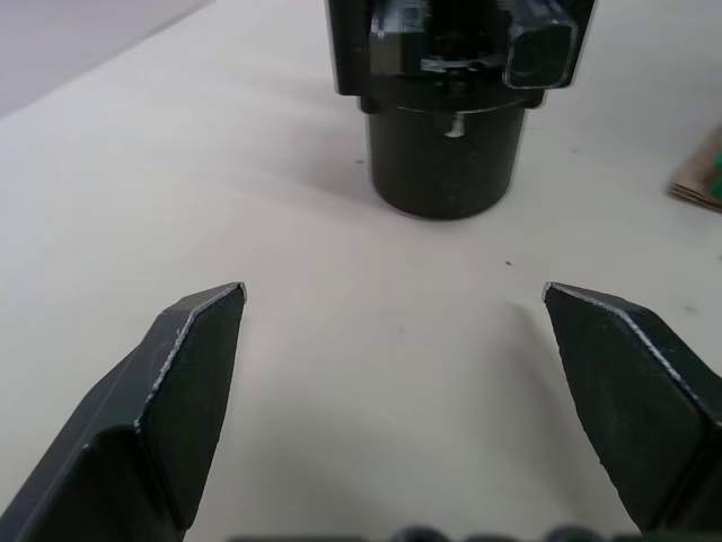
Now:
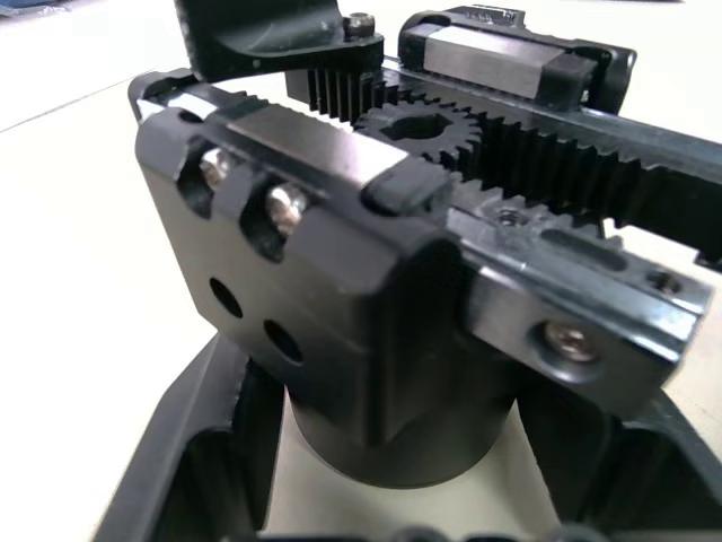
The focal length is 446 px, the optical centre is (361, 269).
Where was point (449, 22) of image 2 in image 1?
out of view
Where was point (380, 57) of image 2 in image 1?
out of view
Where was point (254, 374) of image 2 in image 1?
on the gripper
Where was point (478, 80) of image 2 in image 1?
out of view
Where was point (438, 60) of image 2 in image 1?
out of view
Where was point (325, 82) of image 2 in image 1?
out of view
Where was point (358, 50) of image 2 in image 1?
out of view
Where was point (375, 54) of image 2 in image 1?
out of view
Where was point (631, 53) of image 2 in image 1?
out of view
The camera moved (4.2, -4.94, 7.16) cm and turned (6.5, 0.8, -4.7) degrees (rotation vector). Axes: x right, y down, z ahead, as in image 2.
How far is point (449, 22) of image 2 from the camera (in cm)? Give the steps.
In image 1: out of view, so can't triangulate
Estimated depth ≈ 6.9 cm
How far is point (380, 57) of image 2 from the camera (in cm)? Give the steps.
In image 1: out of view, so can't triangulate
Estimated depth ≈ 6.8 cm
